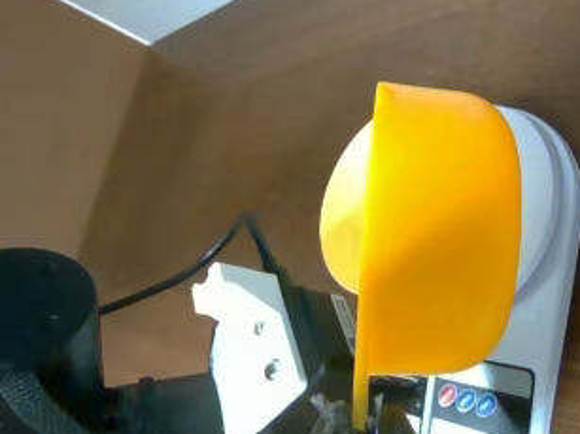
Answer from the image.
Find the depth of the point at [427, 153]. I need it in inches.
The distance between the lens and the point at [427, 153] is 4.0 in.
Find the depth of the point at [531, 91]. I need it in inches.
The distance between the lens and the point at [531, 91] is 15.7 in.
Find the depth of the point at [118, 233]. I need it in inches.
The distance between the lens and the point at [118, 233] is 36.8 in.
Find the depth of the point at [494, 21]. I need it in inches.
The distance between the lens and the point at [494, 21] is 17.7 in.
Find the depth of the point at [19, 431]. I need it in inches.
The distance between the lens and the point at [19, 431] is 8.7 in.
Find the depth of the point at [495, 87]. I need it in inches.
The distance between the lens and the point at [495, 87] is 16.8 in.
